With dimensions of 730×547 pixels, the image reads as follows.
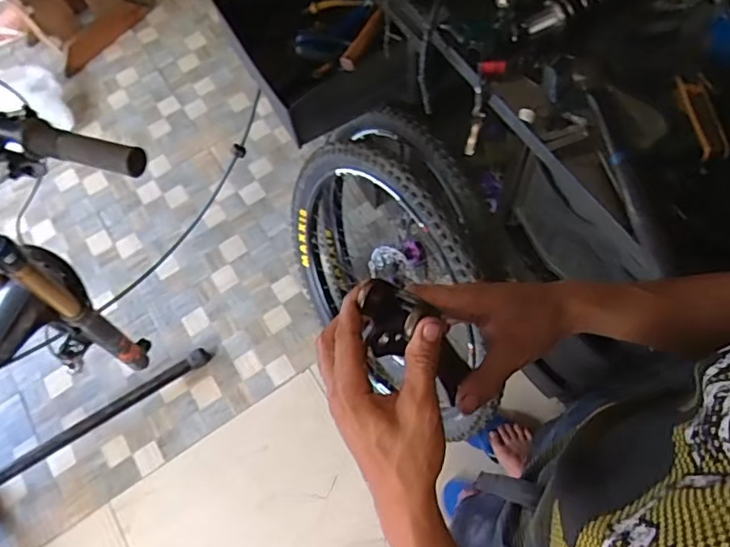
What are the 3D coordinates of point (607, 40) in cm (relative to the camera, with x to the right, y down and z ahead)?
(34.0, -32.8, 74.1)

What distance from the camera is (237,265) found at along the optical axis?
1.633m

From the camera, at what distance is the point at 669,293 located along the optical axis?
44.3cm

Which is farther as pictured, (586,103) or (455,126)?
(455,126)

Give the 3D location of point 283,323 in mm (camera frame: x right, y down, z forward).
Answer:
(-228, 138, 1563)

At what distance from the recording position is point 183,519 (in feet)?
4.603

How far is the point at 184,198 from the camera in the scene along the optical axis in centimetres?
173.1

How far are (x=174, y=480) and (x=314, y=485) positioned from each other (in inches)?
14.01

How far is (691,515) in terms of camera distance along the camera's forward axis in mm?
243

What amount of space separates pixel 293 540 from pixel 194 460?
320 mm

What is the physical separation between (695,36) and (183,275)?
1383mm

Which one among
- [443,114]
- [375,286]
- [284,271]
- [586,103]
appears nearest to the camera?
[375,286]

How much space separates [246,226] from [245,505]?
2.544ft

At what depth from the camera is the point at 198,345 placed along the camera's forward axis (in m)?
1.560

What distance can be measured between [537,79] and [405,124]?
32.3cm

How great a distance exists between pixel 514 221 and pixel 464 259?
130mm

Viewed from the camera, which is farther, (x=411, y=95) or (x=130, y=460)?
(x=130, y=460)

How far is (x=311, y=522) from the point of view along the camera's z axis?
4.560 feet

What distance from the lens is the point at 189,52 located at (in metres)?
2.038

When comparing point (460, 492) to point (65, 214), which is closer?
point (460, 492)

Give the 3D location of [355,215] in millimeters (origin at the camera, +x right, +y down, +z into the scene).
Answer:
(-26, -168, 1571)

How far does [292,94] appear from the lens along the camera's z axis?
108.3cm

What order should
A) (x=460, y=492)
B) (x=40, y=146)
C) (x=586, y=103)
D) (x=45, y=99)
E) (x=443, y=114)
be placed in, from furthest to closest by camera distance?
(x=45, y=99), (x=460, y=492), (x=443, y=114), (x=586, y=103), (x=40, y=146)
